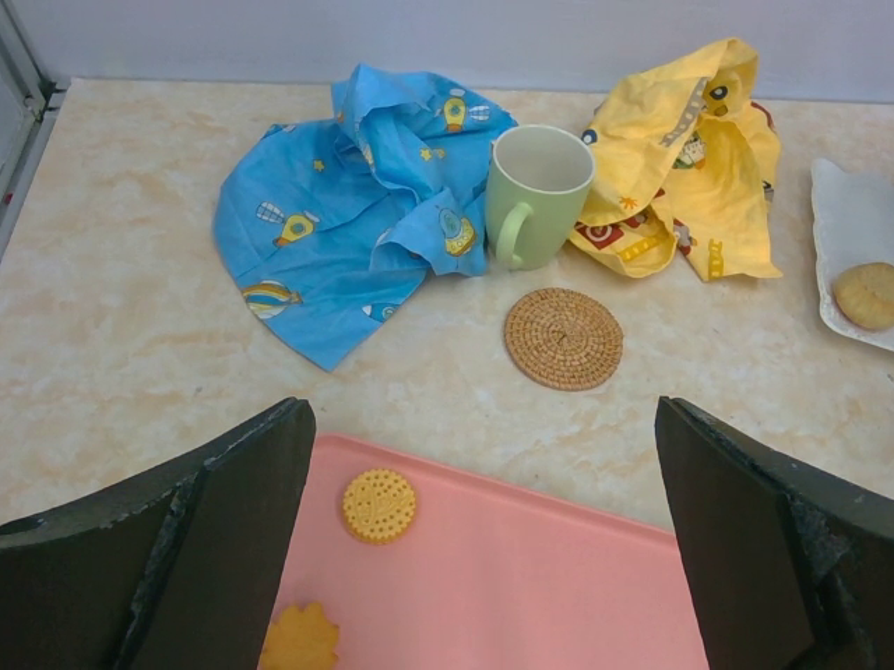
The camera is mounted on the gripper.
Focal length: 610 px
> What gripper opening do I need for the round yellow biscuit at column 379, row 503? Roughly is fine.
0.05 meters.
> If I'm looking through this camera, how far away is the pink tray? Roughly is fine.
0.38 meters.
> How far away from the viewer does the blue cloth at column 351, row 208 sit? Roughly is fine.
0.53 meters.
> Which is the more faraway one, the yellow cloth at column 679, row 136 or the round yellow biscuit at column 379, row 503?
The yellow cloth.
